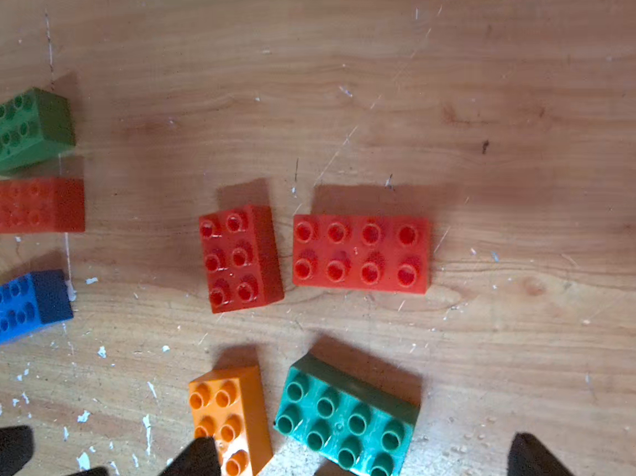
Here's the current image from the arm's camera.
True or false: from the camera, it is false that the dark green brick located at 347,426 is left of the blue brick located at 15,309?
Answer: True
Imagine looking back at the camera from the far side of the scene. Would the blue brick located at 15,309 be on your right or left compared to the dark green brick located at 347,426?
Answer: Right
